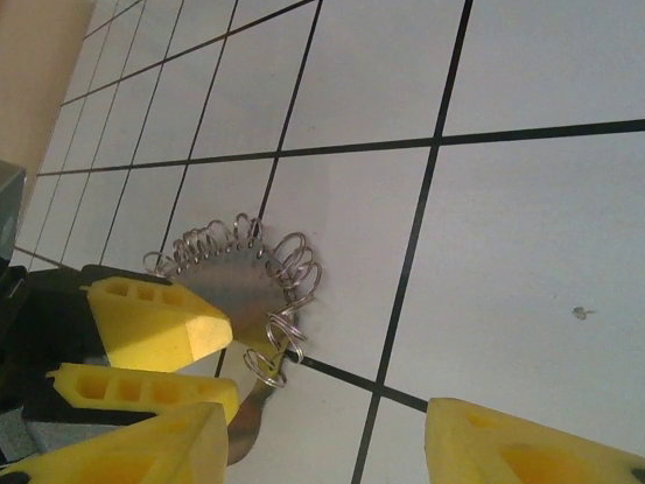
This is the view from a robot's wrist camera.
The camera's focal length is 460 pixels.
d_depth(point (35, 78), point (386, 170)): 17.7 inches
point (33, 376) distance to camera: 5.8 inches
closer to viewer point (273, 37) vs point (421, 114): point (421, 114)
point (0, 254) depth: 6.5 inches
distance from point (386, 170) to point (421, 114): 1.1 inches
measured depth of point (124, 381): 6.1 inches
